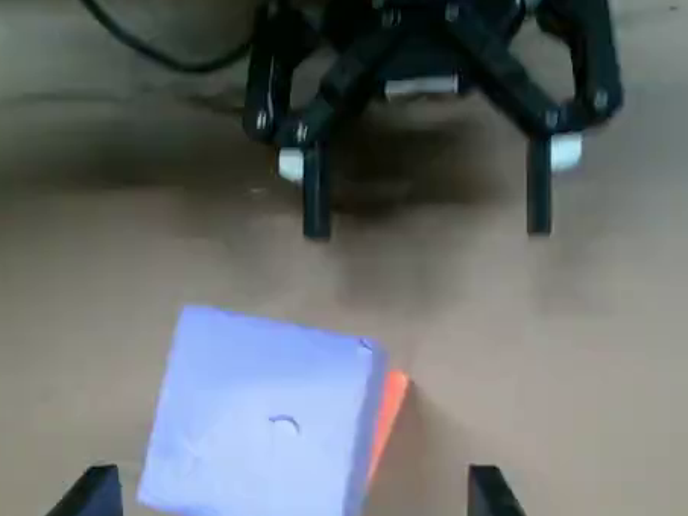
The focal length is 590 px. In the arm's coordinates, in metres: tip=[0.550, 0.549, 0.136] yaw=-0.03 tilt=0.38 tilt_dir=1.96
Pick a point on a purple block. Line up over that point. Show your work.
Purple block: pixel (271, 402)
Going straight down, the gripper lands at: (315, 462)
Error right in the picture ~ -0.015 m
Error up in the picture ~ 0.018 m
Picture right, in the arm's axes = (cos(yaw), sin(yaw)) = (cos(-0.03), sin(-0.03)) = (1.000, -0.030)
Picture up, in the arm's axes = (-sin(yaw), cos(yaw)) = (0.030, 1.000)
Move = error right * picture right + error up * picture up = -0.015 * (1.000, -0.030) + 0.018 * (0.030, 1.000) = (-0.014, 0.018) m
New position = tip + move = (0.550, 0.549) + (-0.014, 0.018) = (0.536, 0.567) m
Distance to move = sqrt((-0.014)**2 + 0.018**2) = 0.023 m
Lined up already (within 0.02 m)? 0.023 >= 0.02, so no
